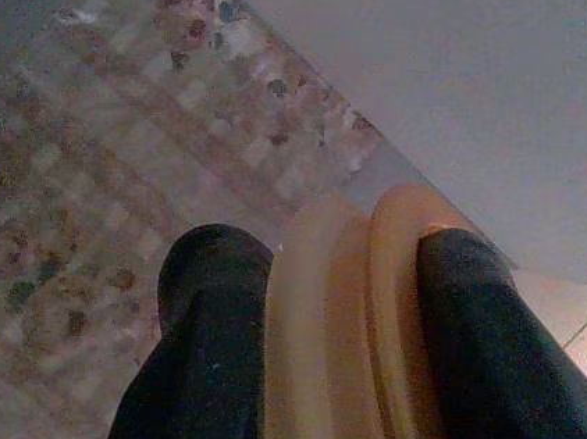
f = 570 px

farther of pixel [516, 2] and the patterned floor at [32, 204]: The patterned floor at [32, 204]
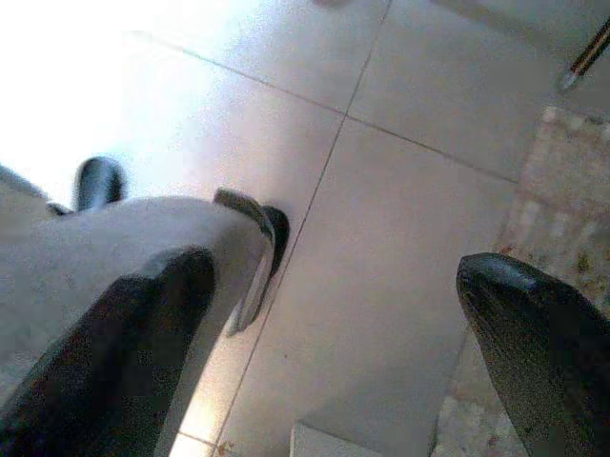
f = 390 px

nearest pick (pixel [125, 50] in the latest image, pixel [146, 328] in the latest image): Pixel [146, 328] in the latest image
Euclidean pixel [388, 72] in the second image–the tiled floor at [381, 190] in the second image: 18cm
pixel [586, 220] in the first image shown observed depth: 40cm
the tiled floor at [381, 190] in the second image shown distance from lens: 60cm
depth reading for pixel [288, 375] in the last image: 62cm
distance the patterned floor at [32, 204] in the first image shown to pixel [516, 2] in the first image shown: 57cm
